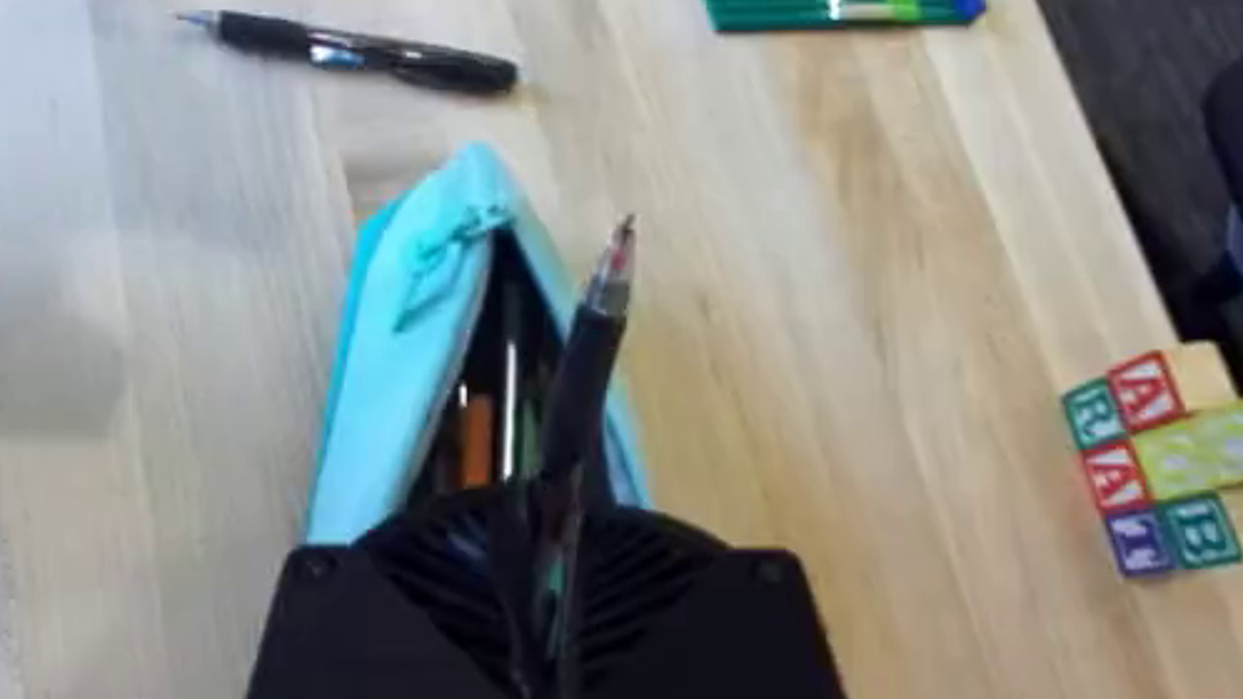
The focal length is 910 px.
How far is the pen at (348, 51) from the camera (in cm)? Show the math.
Physical span ≈ 13.6 cm
Opposite edges: (201, 26), (516, 81)
Span in pixels = sqrt((516 - 201)^2 + (81 - 26)^2) = 320 px
Depth = focal length * physical span / span in pixels = 910 * 13.6 / 320 = 38.7 cm
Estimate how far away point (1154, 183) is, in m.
1.555
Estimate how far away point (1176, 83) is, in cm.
165.2
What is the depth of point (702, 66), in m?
0.450
